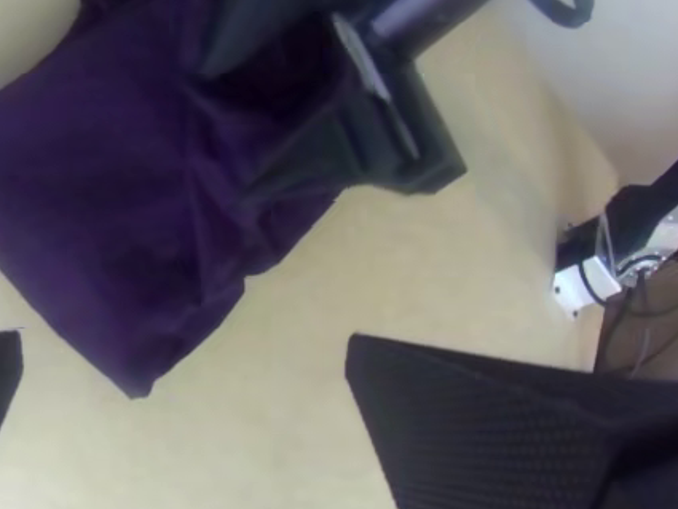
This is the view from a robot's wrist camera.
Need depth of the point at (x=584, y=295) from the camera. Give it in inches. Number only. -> 21.4
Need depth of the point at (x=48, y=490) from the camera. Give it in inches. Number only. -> 9.7
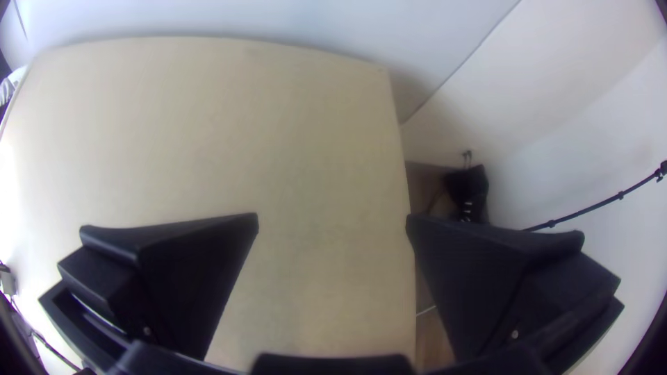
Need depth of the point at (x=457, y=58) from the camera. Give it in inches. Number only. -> 25.1
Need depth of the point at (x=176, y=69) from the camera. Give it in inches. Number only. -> 14.9
